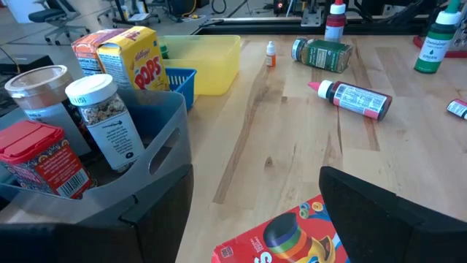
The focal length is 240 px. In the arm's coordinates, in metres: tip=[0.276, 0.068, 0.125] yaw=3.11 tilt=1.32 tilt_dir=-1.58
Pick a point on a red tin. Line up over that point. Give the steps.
Red tin: pixel (44, 158)
Spot straight below the gripper: below the picture
Offset right in the picture ≈ -0.186 m
Offset up in the picture ≈ 0.079 m
Picture right, in the arm's axes = (cos(yaw), sin(yaw)) = (cos(3.11), sin(3.11)) = (-1.000, 0.032)
Picture up, in the arm's axes = (-sin(yaw), cos(yaw)) = (-0.032, -1.000)
Move = offset right × picture right + offset up × picture up = -0.186 × (-1.000, 0.032) + 0.079 × (-0.032, -1.000) = (0.183, -0.085) m
New position = tip + move = (0.276, 0.068) + (0.183, -0.085) = (0.459, -0.017) m
Length of the move = √(0.183² + (-0.085)²) = 0.202 m
Lined up already (within 0.02 m)? 0.202 ≥ 0.02, so no
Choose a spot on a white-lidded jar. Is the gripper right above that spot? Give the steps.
White-lidded jar: pixel (106, 125)
Spot straight below the gripper: below the picture
Offset right in the picture ≈ -0.146 m
Offset up in the picture ≈ 0.122 m
Picture right, in the arm's axes = (cos(yaw), sin(yaw)) = (cos(3.11), sin(3.11)) = (-1.000, 0.032)
Picture up, in the arm's axes = (-sin(yaw), cos(yaw)) = (-0.032, -1.000)
Move = offset right × picture right + offset up × picture up = -0.146 × (-1.000, 0.032) + 0.122 × (-0.032, -1.000) = (0.142, -0.127) m
New position = tip + move = (0.276, 0.068) + (0.142, -0.127) = (0.418, -0.059) m
Length of the move = √(0.142² + (-0.127)²) = 0.191 m
Lined up (within 0.02 m)? 0.191 ≥ 0.02, so no
